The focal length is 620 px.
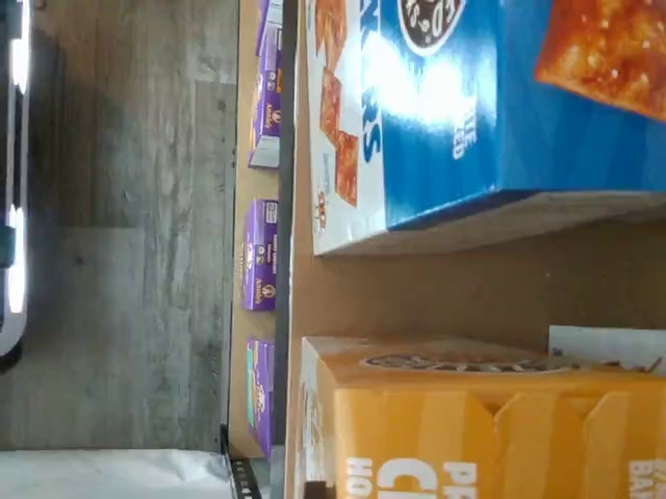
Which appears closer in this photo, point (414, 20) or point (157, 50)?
point (414, 20)

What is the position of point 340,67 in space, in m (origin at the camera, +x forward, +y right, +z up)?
(0.253, 0.000, 0.078)

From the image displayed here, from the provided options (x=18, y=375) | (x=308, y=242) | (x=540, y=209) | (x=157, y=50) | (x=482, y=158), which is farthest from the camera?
(x=157, y=50)

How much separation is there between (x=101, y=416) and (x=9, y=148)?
1.550 feet

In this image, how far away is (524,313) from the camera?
35.5 cm

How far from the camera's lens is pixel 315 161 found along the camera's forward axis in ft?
1.020

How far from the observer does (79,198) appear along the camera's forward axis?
99.4 cm

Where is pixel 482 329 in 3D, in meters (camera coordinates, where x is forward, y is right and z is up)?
(0.348, 0.078, -0.038)

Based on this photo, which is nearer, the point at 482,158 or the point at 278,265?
the point at 482,158

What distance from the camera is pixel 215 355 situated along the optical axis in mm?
1025

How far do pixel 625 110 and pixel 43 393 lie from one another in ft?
3.318

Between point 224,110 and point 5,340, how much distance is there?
1.720 ft

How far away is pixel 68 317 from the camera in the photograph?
0.980 m

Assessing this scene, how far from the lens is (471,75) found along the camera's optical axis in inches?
5.46

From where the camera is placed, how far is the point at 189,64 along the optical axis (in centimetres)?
104.6

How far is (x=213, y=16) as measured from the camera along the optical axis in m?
1.060

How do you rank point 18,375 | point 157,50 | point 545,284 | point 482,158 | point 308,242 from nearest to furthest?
point 482,158, point 308,242, point 545,284, point 18,375, point 157,50

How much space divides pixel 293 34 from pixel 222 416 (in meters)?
0.776

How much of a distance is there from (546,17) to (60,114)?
1013 millimetres

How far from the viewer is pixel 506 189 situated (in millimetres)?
125

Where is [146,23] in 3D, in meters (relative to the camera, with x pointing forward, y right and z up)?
(1.035, -0.320, 0.389)

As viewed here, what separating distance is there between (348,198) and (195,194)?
82.7 cm

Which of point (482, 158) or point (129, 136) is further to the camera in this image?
point (129, 136)
